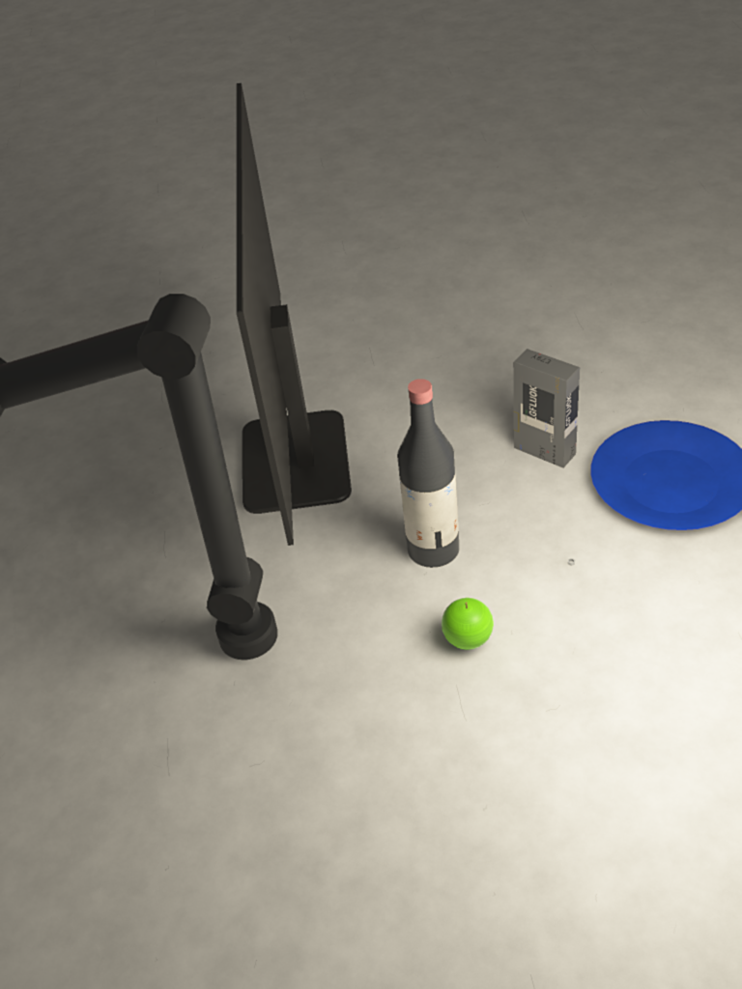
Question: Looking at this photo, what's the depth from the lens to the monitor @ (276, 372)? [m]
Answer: 1.54 m

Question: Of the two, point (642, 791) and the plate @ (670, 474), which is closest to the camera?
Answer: point (642, 791)

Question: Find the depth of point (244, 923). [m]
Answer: 1.19 m

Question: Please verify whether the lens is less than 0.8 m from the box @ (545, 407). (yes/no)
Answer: no

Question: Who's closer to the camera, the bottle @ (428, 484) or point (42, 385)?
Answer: point (42, 385)

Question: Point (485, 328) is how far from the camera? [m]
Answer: 1.94 m

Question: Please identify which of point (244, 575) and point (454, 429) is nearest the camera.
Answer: point (244, 575)

